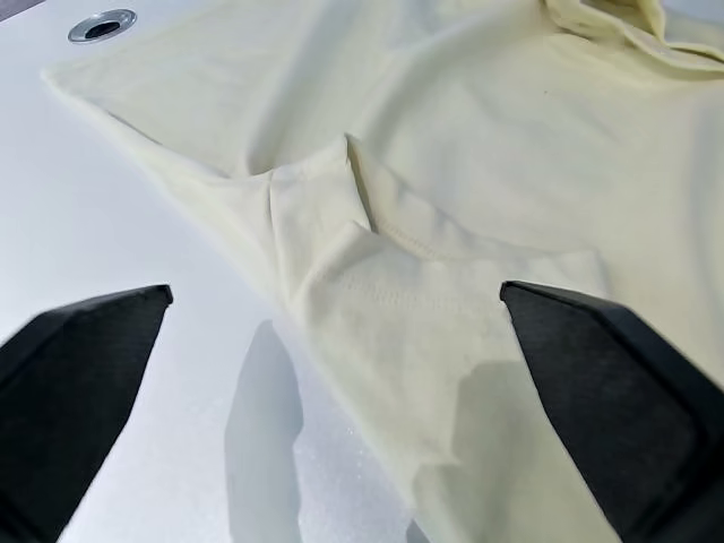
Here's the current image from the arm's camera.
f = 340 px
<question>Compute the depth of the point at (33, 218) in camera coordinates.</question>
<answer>7.4 in</answer>
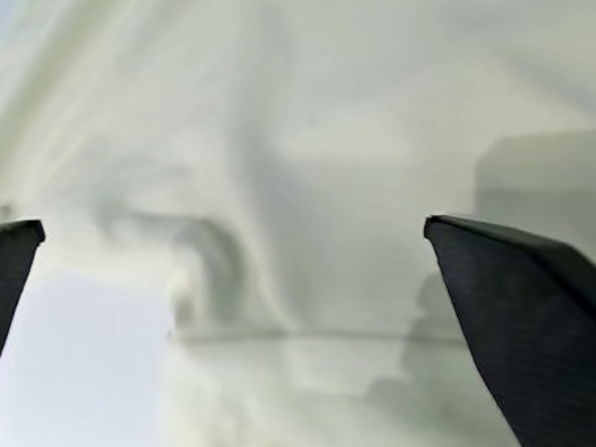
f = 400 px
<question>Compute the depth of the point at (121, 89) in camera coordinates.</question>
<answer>8.7 in</answer>
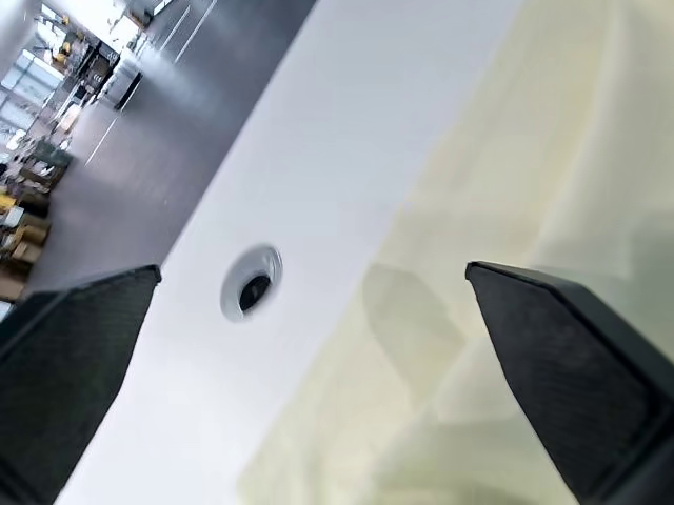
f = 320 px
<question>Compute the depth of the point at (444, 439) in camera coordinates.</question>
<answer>4.5 in</answer>
